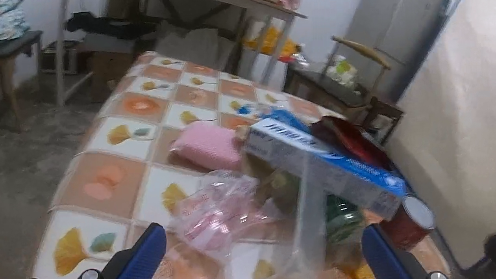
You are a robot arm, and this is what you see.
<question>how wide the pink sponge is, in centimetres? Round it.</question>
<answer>9 cm</answer>
